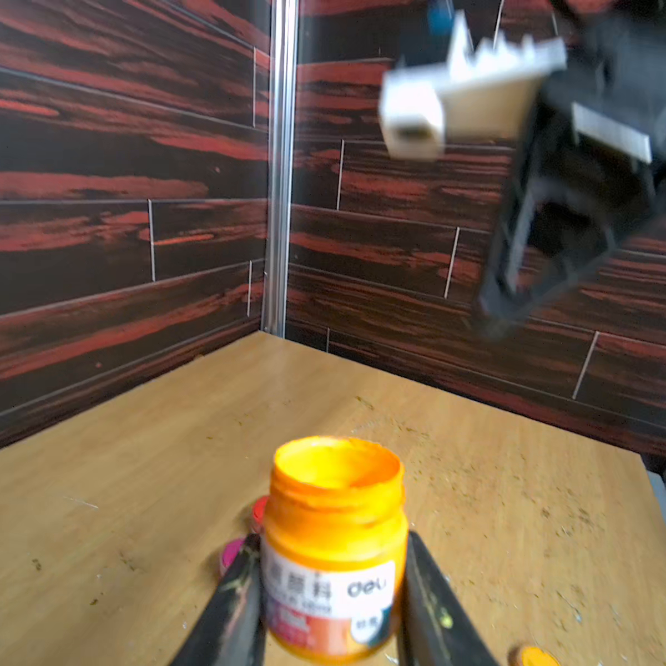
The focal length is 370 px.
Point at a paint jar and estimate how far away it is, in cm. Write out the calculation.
Position in the image: (335, 521)
Edges: (261, 544), (404, 555)
Apparent size = sqrt((404 - 261)^2 + (555 - 544)^2) = 143 px
Real size ≈ 2.9 cm
Distance = focal length * real size / apparent size = 370 * 2.9 / 143 = 7.5 cm
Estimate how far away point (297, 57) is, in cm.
65.4
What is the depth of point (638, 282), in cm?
50.8
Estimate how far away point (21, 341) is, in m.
0.425
